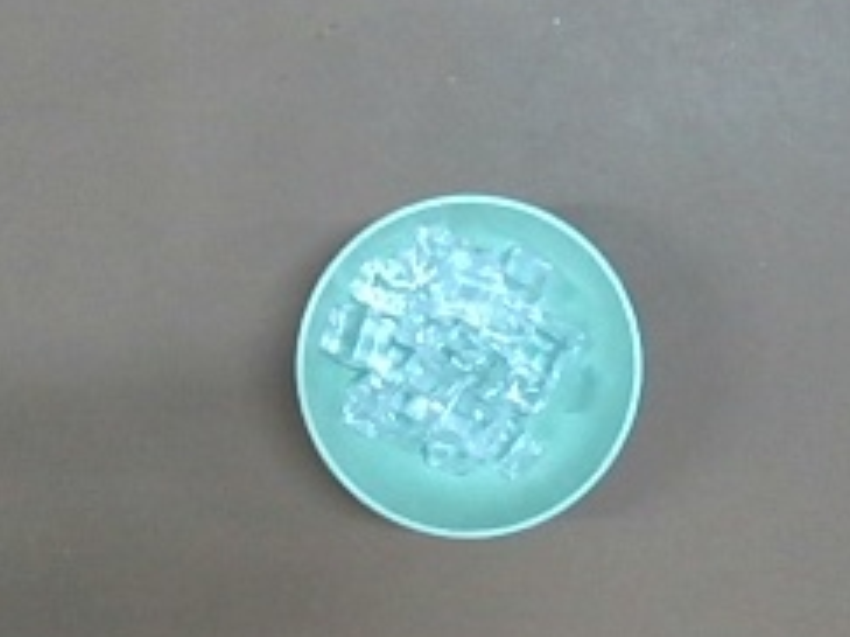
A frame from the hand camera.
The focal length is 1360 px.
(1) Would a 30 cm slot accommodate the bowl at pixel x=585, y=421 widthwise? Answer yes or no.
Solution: yes
